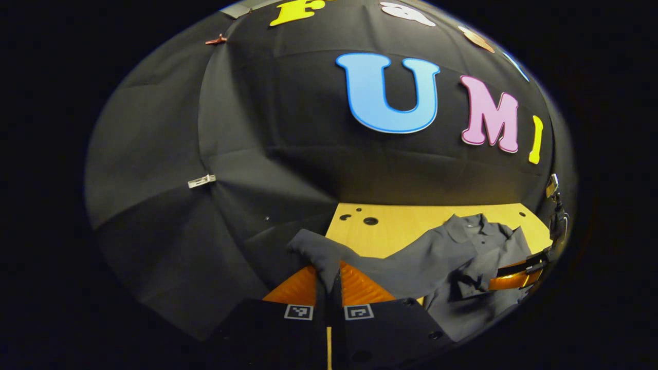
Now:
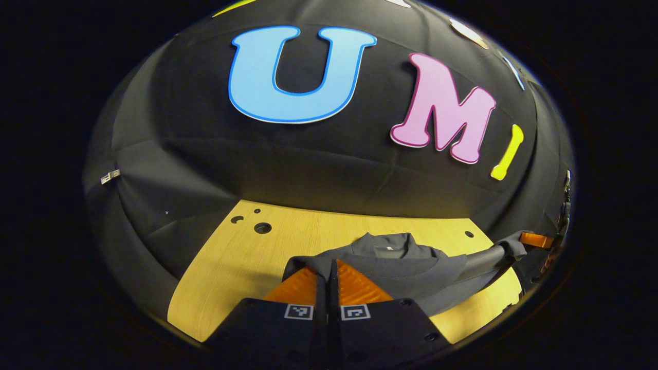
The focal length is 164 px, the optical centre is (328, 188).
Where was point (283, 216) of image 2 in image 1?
[382, 211]
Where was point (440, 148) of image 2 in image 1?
[492, 143]
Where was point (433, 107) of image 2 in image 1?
[482, 114]
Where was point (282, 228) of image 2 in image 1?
[386, 220]
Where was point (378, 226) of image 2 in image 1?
[457, 213]
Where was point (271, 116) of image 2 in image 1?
[387, 128]
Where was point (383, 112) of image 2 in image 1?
[453, 121]
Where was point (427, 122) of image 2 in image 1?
[481, 125]
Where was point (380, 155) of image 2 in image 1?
[456, 152]
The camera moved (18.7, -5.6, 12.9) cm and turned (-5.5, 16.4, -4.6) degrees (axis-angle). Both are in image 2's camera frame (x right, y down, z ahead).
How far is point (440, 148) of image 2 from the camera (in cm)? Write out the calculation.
Match in image 1: (492, 143)
Lens distortion: too large to triangulate
Depth ≈ 36.9 cm
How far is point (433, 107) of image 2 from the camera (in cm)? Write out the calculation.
Match in image 1: (482, 114)
Lens distortion: too large to triangulate
Depth ≈ 30.1 cm
